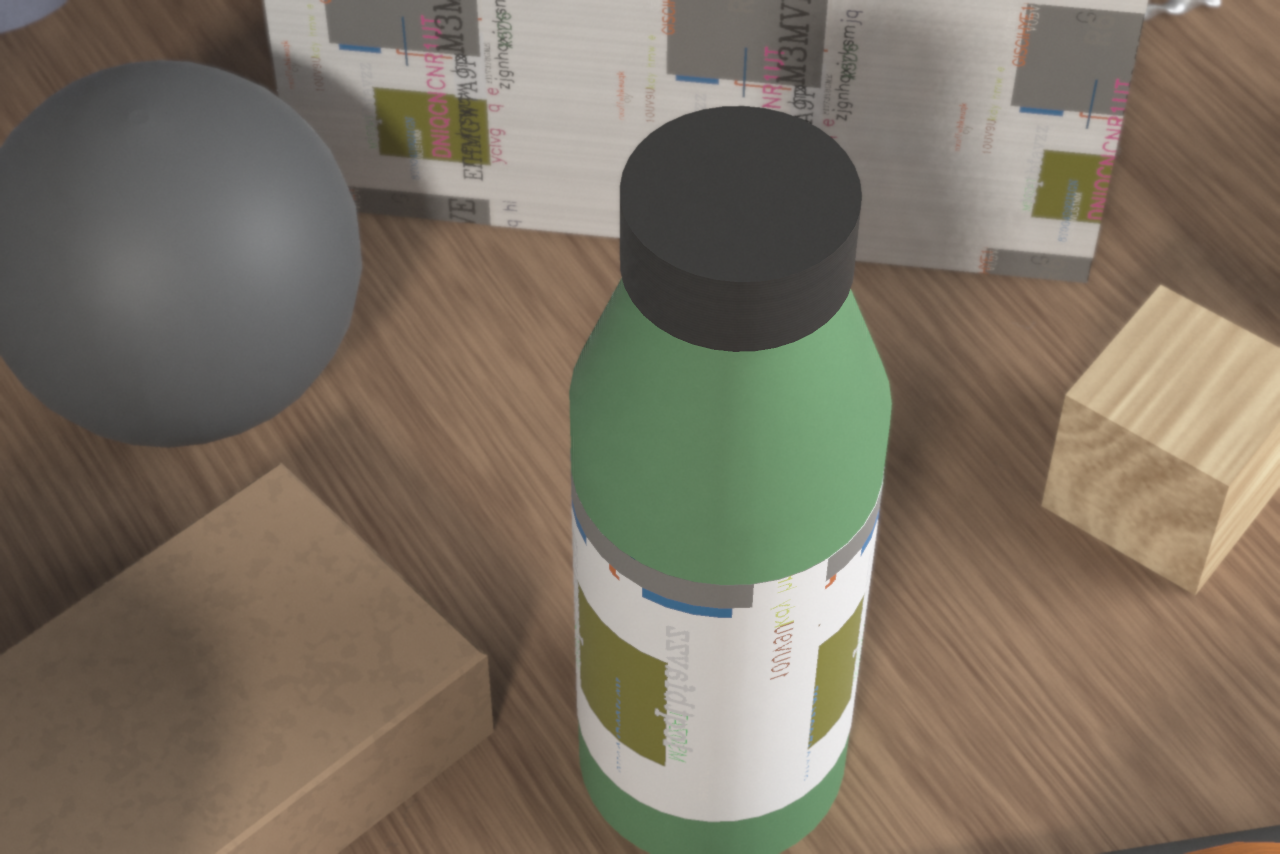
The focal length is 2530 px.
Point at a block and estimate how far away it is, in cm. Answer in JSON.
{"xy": [1171, 439], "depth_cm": 41.7}
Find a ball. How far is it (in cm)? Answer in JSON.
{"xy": [172, 254], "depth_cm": 40.6}
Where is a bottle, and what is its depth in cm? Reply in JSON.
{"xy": [725, 488], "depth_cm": 32.7}
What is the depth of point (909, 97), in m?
0.447
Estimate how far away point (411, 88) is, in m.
0.461
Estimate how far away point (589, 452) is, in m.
0.337
